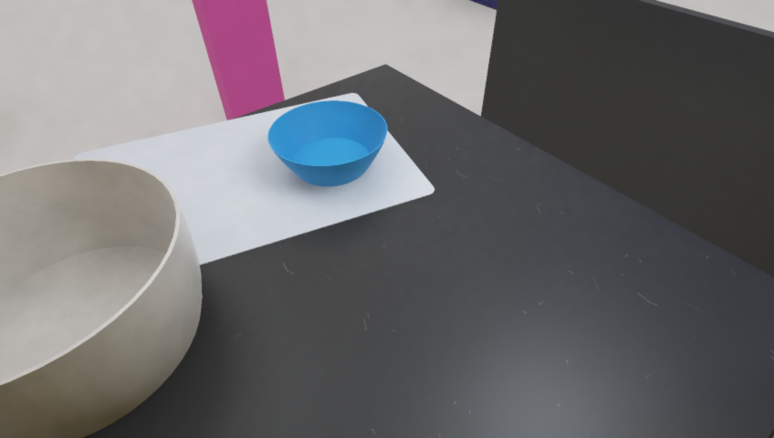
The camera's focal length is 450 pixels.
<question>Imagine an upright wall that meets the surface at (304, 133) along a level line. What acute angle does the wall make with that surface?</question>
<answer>28 degrees</answer>
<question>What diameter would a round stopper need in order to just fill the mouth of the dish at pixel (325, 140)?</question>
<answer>5 inches</answer>
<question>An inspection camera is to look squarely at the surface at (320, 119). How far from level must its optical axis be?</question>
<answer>26 degrees</answer>
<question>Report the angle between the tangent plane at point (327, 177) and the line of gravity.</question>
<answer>27 degrees</answer>
